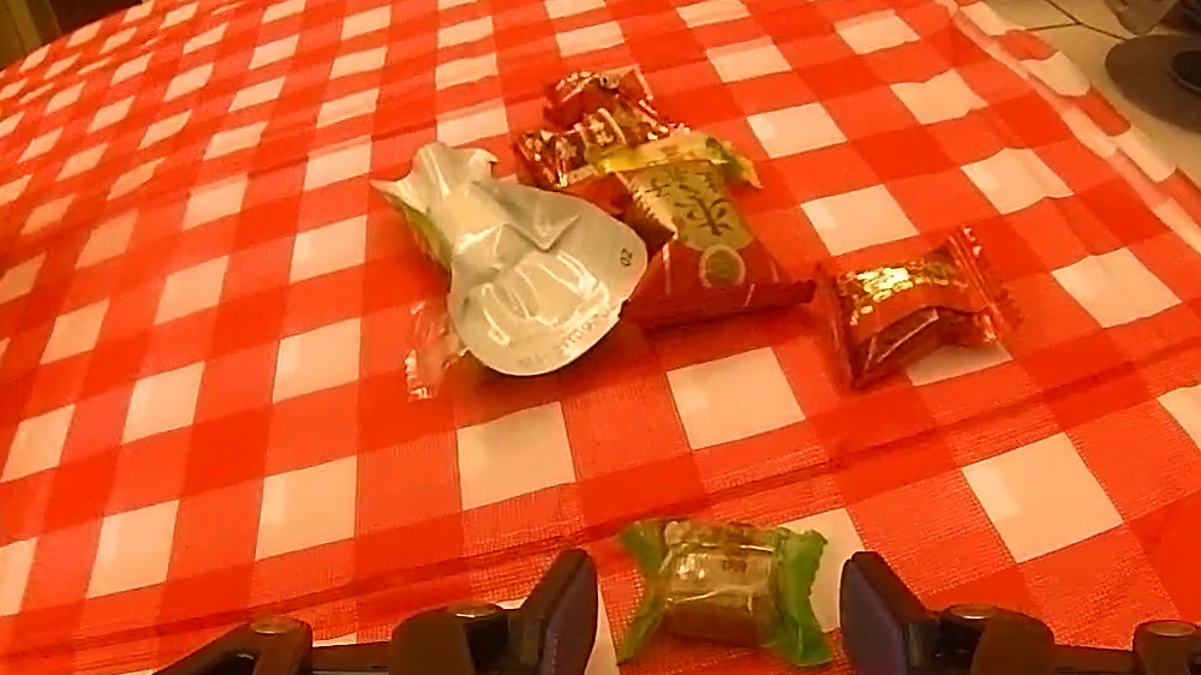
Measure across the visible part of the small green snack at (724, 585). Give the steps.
True size: about 2.4 cm
Edge pixels: (723, 642), (726, 524)
Size in the image = sqrt((726 - 723)^2 + (642 - 524)^2) = 118 px
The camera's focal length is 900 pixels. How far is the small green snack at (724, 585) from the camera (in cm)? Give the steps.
Depth = focal length * true size / size in the image = 900 * 2.4 / 118 = 18.3 cm
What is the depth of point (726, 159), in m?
0.284
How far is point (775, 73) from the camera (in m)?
0.337
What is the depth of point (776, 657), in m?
0.169
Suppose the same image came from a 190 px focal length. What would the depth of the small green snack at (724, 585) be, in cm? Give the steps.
Depth = focal length * true size / size in the image = 190 * 2.4 / 118 = 3.9 cm
